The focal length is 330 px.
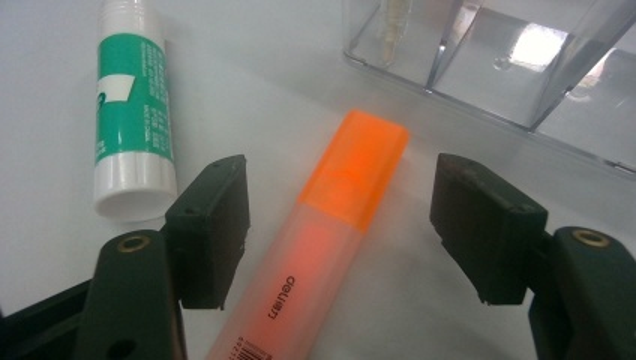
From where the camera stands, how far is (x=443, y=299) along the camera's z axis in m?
0.101

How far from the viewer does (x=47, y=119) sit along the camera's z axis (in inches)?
5.67

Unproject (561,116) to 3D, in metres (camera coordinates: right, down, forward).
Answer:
(0.095, -0.025, 0.126)

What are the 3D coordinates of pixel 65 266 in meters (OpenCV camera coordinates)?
(-0.089, 0.031, 0.115)

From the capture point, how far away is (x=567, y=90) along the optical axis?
0.104m

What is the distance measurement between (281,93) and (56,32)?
130 mm

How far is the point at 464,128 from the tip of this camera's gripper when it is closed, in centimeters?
5.7

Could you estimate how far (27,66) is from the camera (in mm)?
159

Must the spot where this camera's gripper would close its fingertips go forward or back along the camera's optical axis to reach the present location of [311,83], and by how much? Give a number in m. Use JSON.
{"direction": "forward", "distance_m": 0.029}

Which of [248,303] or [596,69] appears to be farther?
[596,69]

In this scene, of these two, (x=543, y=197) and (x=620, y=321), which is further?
(x=543, y=197)

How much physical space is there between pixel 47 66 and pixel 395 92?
0.167 m

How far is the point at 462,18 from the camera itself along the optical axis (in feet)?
0.500

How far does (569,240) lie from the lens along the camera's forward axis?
0.063 meters

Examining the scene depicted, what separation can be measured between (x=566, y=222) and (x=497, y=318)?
0.137 ft

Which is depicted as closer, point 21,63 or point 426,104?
point 426,104

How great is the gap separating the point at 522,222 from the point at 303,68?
0.109m

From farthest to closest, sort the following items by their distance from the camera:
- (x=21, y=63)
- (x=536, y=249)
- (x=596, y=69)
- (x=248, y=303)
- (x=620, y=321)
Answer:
1. (x=21, y=63)
2. (x=596, y=69)
3. (x=248, y=303)
4. (x=536, y=249)
5. (x=620, y=321)

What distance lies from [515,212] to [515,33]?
0.117 meters

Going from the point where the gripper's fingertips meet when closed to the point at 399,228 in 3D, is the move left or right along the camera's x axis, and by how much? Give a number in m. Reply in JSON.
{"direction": "right", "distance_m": 0.019}

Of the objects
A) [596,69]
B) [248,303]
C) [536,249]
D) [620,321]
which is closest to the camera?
[620,321]

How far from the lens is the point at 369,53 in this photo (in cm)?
14.5

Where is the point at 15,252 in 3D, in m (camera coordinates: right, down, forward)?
(-0.110, 0.027, 0.118)

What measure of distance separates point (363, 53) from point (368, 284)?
0.099 m

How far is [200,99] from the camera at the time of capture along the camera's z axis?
0.142 m

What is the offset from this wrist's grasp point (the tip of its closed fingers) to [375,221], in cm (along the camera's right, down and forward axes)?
(1.1, 0.8, 0.1)

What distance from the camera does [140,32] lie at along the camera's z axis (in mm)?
133
